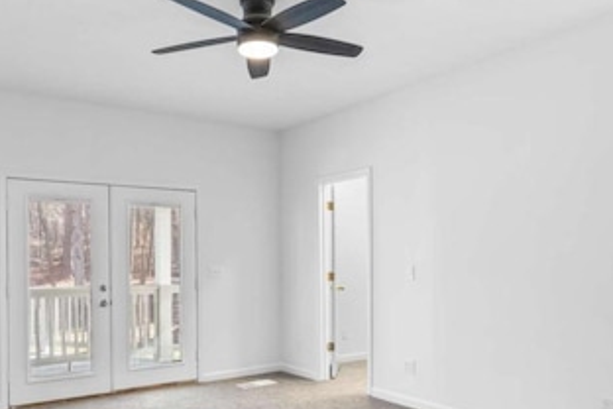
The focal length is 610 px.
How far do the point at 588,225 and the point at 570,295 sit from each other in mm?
465

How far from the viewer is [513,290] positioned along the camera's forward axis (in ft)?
14.1

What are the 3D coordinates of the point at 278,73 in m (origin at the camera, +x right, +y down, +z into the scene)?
(-0.23, -1.00, 4.89)

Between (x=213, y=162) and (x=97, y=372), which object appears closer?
(x=97, y=372)

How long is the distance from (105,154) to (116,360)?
6.32 ft

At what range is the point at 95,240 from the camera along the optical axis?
17.9 feet

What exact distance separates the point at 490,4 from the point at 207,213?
350cm

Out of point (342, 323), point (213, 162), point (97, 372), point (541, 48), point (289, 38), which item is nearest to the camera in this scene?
point (289, 38)

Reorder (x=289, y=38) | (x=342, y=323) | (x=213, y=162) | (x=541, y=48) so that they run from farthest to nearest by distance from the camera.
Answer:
1. (x=342, y=323)
2. (x=213, y=162)
3. (x=541, y=48)
4. (x=289, y=38)

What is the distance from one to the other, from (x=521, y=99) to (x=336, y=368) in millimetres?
3487

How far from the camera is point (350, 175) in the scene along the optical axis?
587cm

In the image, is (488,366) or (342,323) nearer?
(488,366)

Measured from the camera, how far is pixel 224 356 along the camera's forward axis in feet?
20.5

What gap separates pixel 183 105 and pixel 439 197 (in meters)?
2.50

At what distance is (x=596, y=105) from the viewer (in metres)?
3.92

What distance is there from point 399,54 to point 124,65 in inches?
79.6

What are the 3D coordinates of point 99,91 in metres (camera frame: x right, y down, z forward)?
(-1.78, -0.94, 5.23)

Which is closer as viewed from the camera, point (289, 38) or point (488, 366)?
point (289, 38)

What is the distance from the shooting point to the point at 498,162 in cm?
448

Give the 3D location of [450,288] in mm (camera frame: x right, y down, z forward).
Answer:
(1122, 667, 4751)

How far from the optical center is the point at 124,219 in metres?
5.67

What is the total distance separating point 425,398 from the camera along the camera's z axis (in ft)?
16.0

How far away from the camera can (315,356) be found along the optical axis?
6218mm
